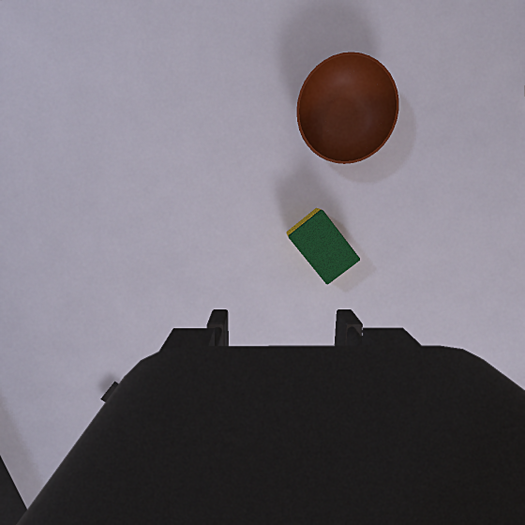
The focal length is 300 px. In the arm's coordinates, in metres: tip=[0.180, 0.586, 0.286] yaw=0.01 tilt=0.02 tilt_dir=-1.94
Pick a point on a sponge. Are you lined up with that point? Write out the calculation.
Sponge: at (322, 246)
Spot straight below the gripper: (267, 228)
Error right in the picture ≈ 0.074 m
Error up in the picture ≈ -0.017 m
Picture right, in the arm's axes = (cos(yaw), sin(yaw)) = (cos(0.01), sin(0.01)) = (1.000, 0.010)
Picture up, in the arm's axes = (-sin(yaw), cos(yaw)) = (-0.010, 1.000)
Move = error right × picture right + error up × picture up = 0.074 × (1.000, 0.010) + (-0.017) × (-0.010, 1.000) = (0.074, -0.016) m
Target = tip + move = (0.180, 0.586) + (0.074, -0.016) = (0.254, 0.570) m
Length of the move = √(0.074² + (-0.016)²) = 0.076 m
Lined up (within 0.02 m)? 0.076 ≥ 0.02, so no
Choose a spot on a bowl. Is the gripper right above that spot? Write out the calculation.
Bowl: at (347, 108)
Spot straight below the gripper: (267, 228)
Error right in the picture ≈ 0.103 m
Error up in the picture ≈ 0.159 m
Picture right, in the arm's axes = (cos(yaw), sin(yaw)) = (cos(0.01), sin(0.01)) = (1.000, 0.010)
Picture up, in the arm's axes = (-sin(yaw), cos(yaw)) = (-0.010, 1.000)
Move = error right × picture right + error up × picture up = 0.103 × (1.000, 0.010) + 0.159 × (-0.010, 1.000) = (0.101, 0.160) m
Target = tip + move = (0.180, 0.586) + (0.101, 0.160) = (0.281, 0.746) m
Length of the move = √(0.101² + 0.160²) = 0.189 m
Lined up (within 0.02 m)? 0.189 ≥ 0.02, so no
